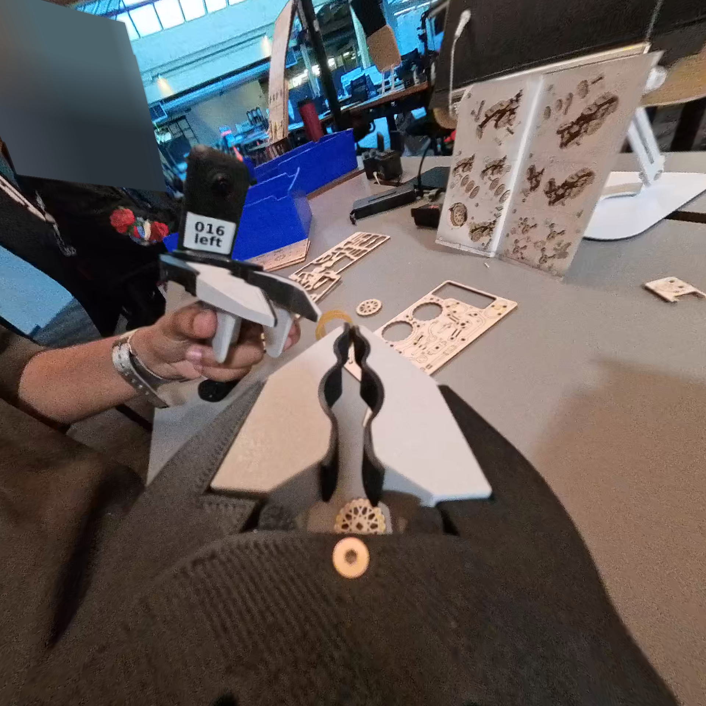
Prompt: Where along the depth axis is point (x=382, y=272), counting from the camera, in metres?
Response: Approximately 0.425 meters.

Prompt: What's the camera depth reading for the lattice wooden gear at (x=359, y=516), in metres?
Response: Approximately 0.192 meters.

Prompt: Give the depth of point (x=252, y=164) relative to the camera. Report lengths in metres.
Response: I'd estimate 1.233 meters.

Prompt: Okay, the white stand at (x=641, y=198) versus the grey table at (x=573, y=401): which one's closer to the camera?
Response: The grey table, by the look of it.

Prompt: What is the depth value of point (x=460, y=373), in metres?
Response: I'd say 0.252 meters.

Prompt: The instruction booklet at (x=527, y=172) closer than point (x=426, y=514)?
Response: No.

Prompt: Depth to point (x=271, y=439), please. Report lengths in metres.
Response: It's roughly 0.076 meters from the lens.

